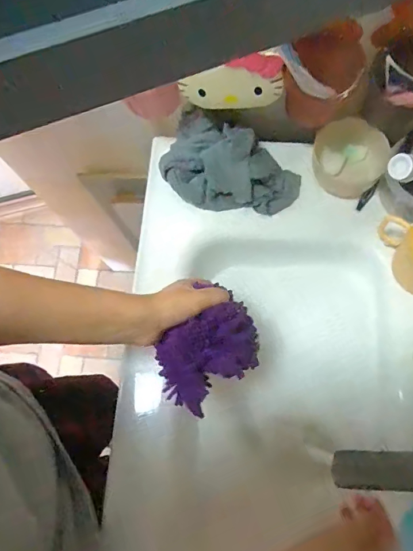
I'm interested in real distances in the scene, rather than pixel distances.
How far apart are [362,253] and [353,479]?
0.321 meters

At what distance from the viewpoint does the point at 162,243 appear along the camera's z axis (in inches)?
24.91

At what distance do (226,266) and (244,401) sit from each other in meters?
0.207

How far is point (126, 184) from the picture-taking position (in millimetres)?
931

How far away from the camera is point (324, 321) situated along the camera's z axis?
60.2 centimetres

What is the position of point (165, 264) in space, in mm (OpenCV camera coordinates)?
(-60, -16, 636)

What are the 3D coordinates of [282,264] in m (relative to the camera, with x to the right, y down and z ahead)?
(0.116, -0.016, 0.619)

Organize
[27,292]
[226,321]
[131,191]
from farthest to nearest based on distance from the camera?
[131,191], [226,321], [27,292]

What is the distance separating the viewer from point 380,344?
1.866 feet

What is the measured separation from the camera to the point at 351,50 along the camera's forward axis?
479 millimetres

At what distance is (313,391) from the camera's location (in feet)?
1.950

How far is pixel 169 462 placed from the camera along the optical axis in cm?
60.8

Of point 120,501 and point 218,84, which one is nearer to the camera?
point 218,84

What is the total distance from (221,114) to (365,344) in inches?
14.98

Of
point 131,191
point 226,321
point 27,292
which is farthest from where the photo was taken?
point 131,191

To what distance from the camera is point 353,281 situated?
0.589 meters

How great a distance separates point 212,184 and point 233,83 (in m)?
0.142

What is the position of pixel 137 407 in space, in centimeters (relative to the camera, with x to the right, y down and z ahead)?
(-10.0, 19.6, 61.5)

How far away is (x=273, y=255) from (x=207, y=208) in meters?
0.121

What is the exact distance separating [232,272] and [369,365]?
24.5 centimetres

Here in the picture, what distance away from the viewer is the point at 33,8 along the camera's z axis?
0.676ft

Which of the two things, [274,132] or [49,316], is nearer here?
[49,316]
